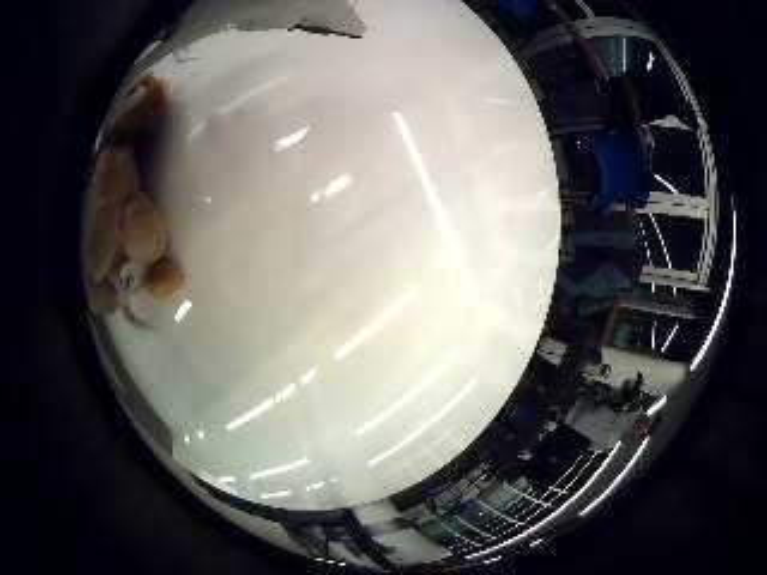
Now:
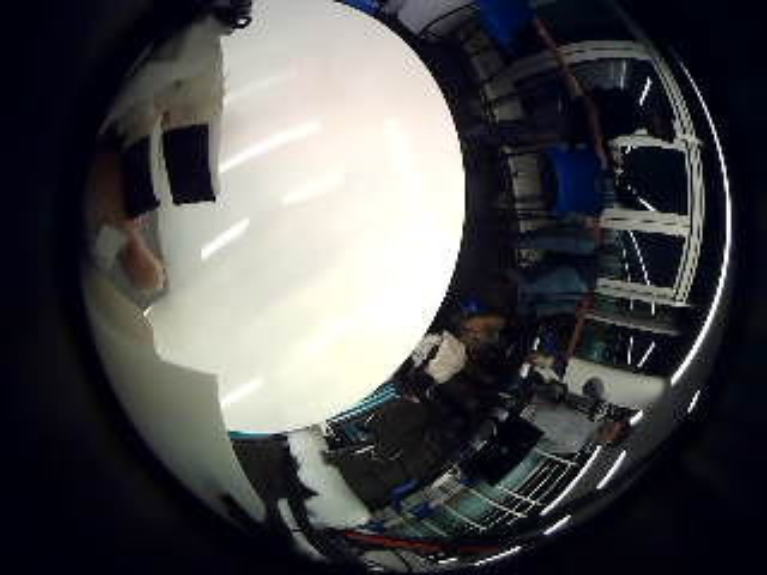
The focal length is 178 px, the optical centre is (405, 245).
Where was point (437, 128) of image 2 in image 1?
[529, 111]
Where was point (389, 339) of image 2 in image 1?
[475, 422]
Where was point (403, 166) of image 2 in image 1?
[513, 181]
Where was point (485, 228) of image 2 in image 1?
hidden
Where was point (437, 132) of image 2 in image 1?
[532, 119]
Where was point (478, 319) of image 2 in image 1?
hidden
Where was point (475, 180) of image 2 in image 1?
hidden
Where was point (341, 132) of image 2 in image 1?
[399, 108]
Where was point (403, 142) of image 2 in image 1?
[506, 134]
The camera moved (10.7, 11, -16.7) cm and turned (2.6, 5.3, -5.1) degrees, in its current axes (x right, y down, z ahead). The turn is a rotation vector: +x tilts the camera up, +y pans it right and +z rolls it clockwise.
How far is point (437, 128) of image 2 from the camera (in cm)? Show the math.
Match in image 1: (529, 111)
Lens distortion: too large to triangulate
Estimated depth ≈ 38.2 cm
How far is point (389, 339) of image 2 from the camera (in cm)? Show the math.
Match in image 1: (475, 422)
Lens distortion: too large to triangulate
Estimated depth ≈ 36.4 cm
